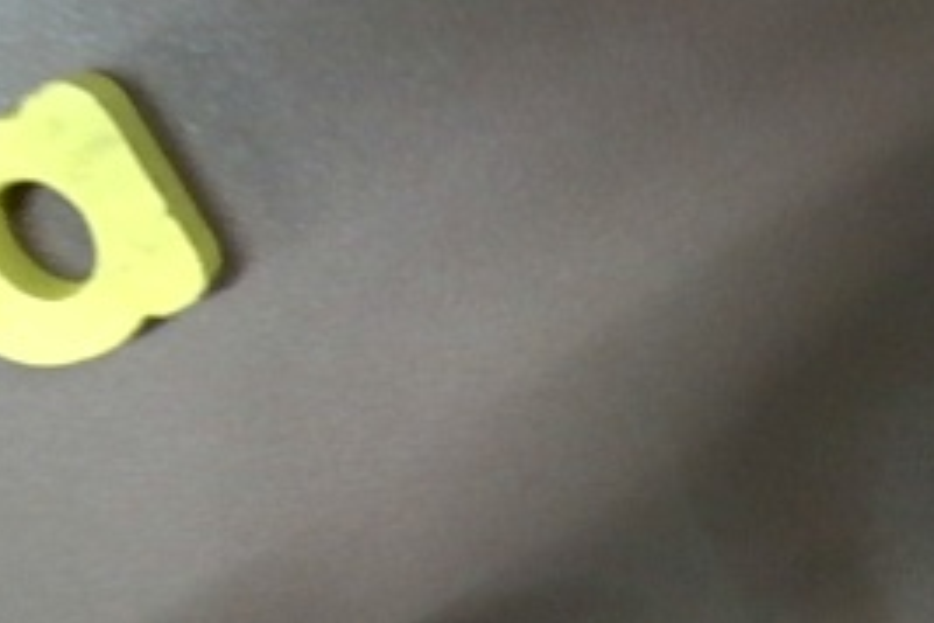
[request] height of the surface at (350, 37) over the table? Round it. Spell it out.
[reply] Zero centimetres.
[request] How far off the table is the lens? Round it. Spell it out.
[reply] Thirteen centimetres.
